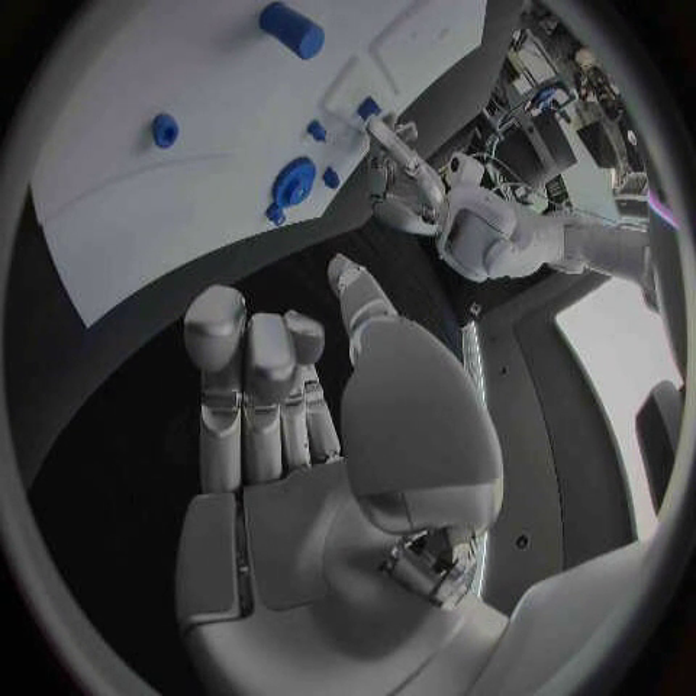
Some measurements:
How much farther from the viewer is pixel (398, 245) than pixel (331, 135)? Measure in cm. Leave out the unit. -> 161
Between pixel (264, 190) and pixel (425, 297), how much farther out is the latter? Measure in cm. Leave out the unit. -> 172
quick q: pixel (493, 296) under 530 cm from the cam? (yes/no) -> Yes.
Camera distance of pixel (393, 268)? Measure in cm. Leave out the unit. -> 161
Let me know whether pixel (235, 267) is farther from the camera than 58 cm. (yes/no) -> No.
I need the actual distance from pixel (393, 268) to pixel (264, 190), not the on-screen one. Measure in cm. Leave out the unit. -> 158
